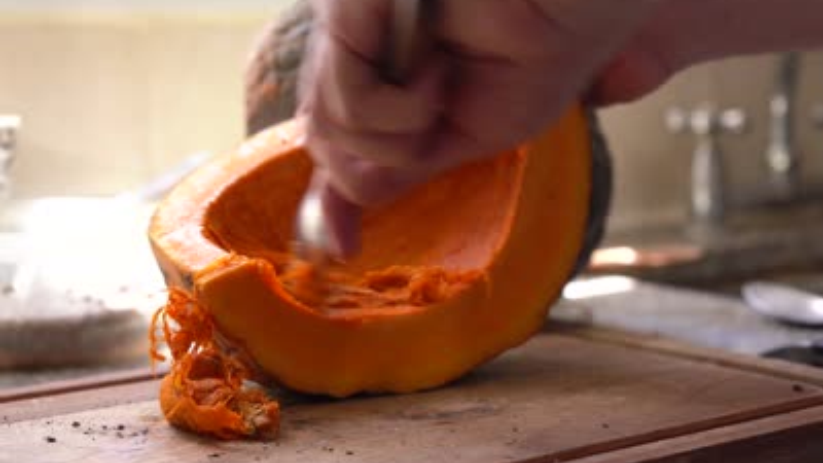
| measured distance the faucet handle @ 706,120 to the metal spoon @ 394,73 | 1.37 meters |
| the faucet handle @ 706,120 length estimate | 0.09 meters |
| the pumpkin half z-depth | 1.19 meters |
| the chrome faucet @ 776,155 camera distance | 2.42 meters |
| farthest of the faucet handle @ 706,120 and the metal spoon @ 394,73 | the faucet handle |
